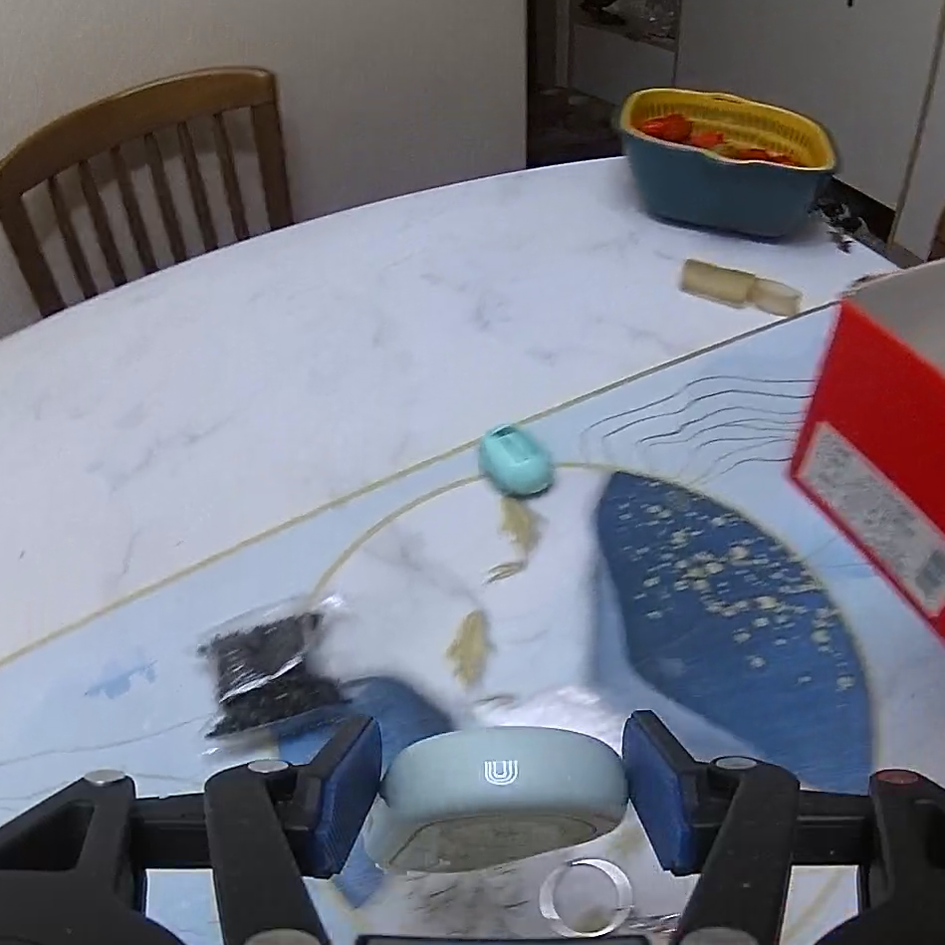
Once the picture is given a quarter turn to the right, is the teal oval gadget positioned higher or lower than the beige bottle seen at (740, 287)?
higher
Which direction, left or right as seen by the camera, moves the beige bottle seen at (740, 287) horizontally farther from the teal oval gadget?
right
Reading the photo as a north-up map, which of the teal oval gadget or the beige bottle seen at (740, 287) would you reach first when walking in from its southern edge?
the teal oval gadget
